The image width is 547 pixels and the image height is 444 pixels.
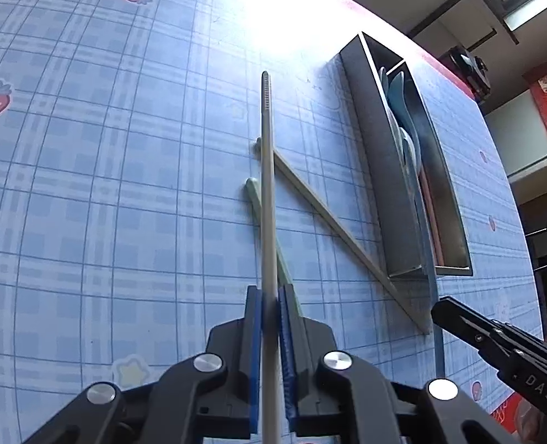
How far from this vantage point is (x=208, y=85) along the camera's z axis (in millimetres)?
239

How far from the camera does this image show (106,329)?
5.87 inches

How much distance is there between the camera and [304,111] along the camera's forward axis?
0.951ft

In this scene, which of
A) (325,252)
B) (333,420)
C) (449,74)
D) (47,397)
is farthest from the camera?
(449,74)

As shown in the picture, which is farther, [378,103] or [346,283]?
[378,103]

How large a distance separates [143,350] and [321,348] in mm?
109

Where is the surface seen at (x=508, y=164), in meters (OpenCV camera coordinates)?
(1.356, -0.319, 1.600)

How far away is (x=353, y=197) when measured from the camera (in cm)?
28.5

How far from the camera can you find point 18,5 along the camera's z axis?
0.539ft

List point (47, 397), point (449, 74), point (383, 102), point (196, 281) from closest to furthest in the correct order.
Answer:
1. point (47, 397)
2. point (196, 281)
3. point (383, 102)
4. point (449, 74)

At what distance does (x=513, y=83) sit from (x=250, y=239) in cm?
227.4

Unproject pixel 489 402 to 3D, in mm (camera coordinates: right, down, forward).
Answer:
(270, 228, 316)

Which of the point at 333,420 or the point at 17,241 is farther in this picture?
the point at 17,241

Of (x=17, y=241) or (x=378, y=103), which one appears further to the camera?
(x=378, y=103)

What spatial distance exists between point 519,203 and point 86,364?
2.452m

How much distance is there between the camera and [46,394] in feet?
0.394

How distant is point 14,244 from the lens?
134mm

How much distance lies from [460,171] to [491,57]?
160.7 cm

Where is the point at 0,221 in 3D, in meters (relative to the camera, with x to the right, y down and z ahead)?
(-0.140, 0.001, 0.133)

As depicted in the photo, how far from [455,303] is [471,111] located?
0.602 m

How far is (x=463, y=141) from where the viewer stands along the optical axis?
509mm

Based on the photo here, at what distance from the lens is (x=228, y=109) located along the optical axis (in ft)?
0.793

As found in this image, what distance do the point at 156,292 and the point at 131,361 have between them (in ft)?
0.130
